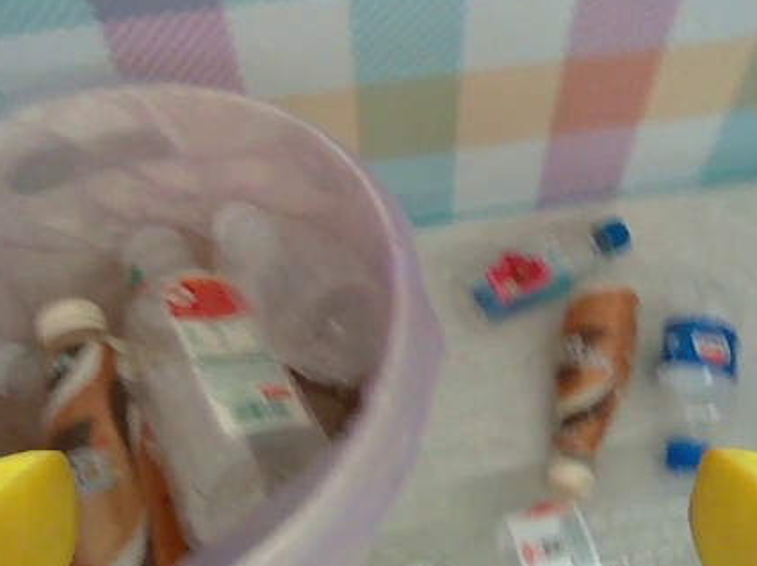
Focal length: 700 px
[request] What's the distance from the claw tips to the bin at (417, 330) (millimetres)? No need to be exact. Answer in JSON.
[reply] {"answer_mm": 195}
[request] With respect to the gripper, is the red-topped label at (221, 369) located on the left or on the right? Answer in JSON.
[reply] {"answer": "left"}
[request] What distance is the brown bottle at (86, 436) from the robot's fingertips (millimetres)? No need to be exact. Answer in JSON.
[reply] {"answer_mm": 265}
[request] Determine the axial distance between the fingertips and the red-topped label at (221, 369). Report lengths in millimetres. No need to be exact. Answer in JSON.
[reply] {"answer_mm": 185}
